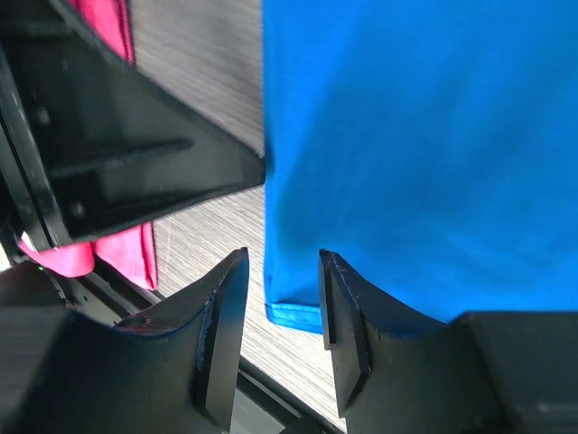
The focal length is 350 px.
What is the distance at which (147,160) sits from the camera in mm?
127

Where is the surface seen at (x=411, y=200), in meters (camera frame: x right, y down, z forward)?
(0.049, -0.007, 0.143)

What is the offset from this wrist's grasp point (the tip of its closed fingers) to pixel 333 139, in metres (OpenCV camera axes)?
(0.021, -0.050, 0.000)

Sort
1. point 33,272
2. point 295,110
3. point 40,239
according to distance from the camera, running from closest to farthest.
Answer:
point 40,239 < point 295,110 < point 33,272

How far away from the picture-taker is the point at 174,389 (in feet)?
0.20

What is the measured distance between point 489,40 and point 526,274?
0.276 feet

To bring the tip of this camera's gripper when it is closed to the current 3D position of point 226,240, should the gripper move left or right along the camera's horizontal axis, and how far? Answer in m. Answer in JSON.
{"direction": "left", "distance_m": 0.036}

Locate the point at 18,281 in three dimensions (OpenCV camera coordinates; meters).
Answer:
(-0.243, 0.058, 0.313)

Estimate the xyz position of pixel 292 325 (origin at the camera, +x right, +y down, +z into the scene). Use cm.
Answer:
(0.1, 6.0, 19.4)

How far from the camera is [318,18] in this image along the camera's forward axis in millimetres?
133

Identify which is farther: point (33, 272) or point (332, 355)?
point (33, 272)

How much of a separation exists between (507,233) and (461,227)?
0.02 m

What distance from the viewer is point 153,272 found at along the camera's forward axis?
261 millimetres

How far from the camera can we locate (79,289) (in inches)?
12.88

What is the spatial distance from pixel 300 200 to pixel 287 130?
0.03 meters

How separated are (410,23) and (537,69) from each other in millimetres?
42

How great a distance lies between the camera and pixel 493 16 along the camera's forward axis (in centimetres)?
10.5

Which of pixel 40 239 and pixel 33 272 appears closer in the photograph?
pixel 40 239

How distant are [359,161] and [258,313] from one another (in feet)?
0.41

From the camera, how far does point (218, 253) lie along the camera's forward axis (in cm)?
22.0

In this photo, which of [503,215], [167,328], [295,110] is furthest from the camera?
[295,110]

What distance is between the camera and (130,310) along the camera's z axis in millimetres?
305

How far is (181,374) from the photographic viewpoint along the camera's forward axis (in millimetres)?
60

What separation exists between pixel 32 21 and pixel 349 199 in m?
0.12

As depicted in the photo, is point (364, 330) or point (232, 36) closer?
point (364, 330)

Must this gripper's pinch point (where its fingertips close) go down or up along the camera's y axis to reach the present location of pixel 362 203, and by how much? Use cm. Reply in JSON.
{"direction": "up", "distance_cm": 2.4}

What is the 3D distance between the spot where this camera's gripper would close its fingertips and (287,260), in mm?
39
